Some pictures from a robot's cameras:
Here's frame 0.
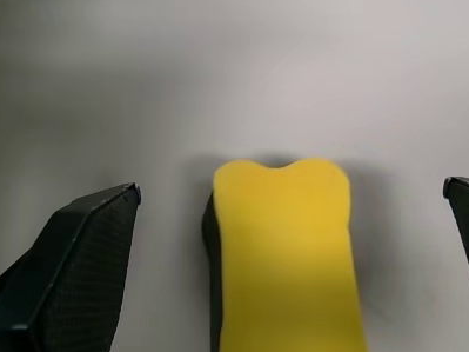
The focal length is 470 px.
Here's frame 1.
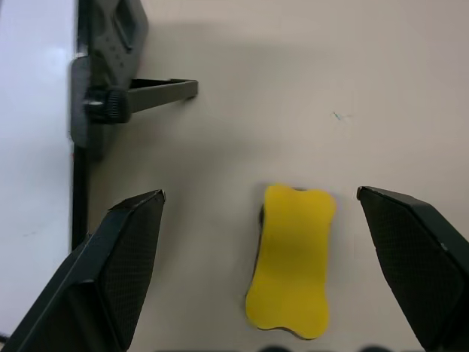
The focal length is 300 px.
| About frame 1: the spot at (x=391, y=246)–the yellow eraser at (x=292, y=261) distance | 7.6 cm |
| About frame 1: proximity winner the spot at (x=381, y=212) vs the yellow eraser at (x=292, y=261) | The spot at (x=381, y=212) |
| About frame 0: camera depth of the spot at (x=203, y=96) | 13.3 cm |
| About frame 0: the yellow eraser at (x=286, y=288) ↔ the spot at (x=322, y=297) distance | 0.9 cm |
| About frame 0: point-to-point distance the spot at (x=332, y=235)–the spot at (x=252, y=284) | 2.2 cm |
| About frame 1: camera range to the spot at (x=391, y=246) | 8.3 cm |
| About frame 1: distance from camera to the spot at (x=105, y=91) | 10.6 cm |
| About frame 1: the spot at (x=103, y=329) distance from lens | 6.3 cm |
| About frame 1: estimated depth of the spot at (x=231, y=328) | 15.0 cm |
